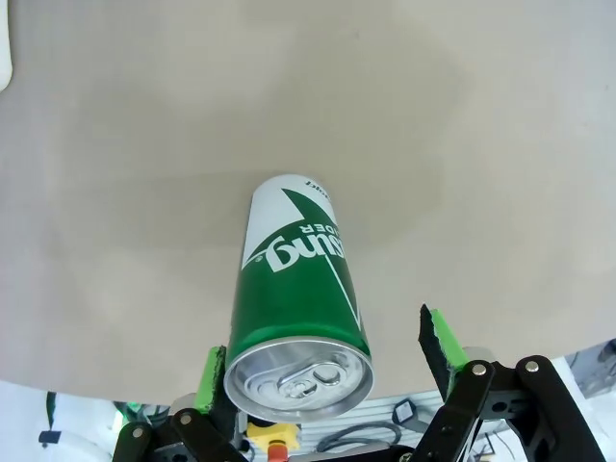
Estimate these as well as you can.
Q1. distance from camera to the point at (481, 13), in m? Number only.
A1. 0.157

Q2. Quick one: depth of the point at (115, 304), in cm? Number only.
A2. 25.7

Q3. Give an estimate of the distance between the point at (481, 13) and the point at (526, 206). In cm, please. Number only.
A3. 14.5

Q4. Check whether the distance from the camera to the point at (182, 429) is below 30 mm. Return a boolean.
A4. False

